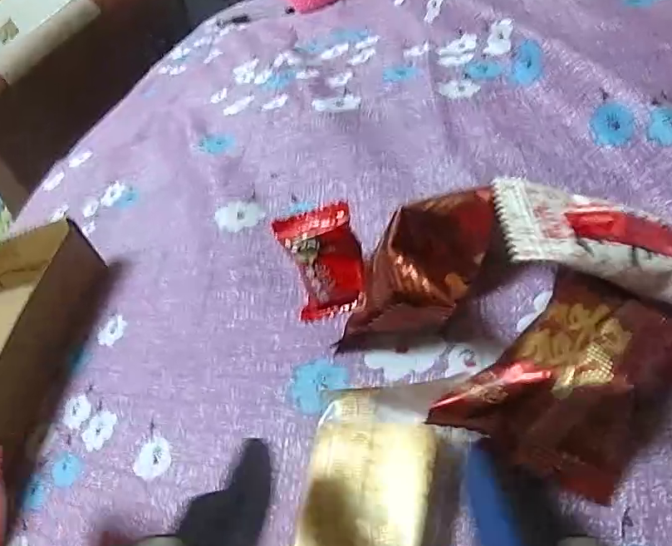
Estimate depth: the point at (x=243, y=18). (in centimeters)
About 56.2cm.
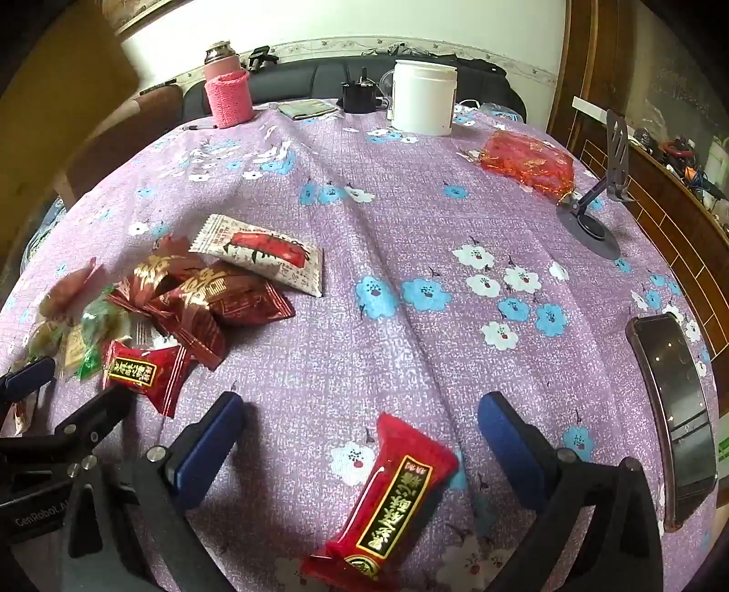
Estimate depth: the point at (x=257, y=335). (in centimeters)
About 13.3cm.
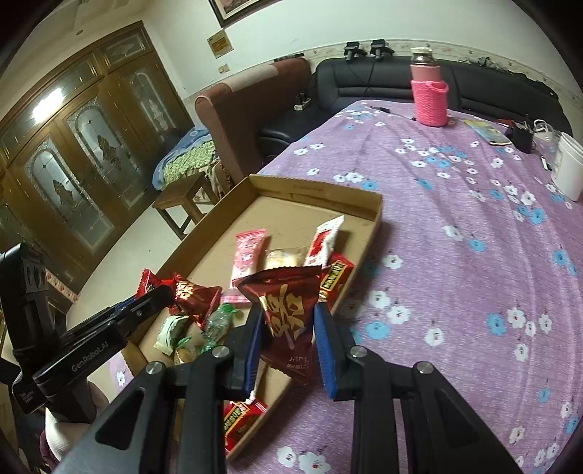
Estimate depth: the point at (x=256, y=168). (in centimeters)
About 140.9cm.
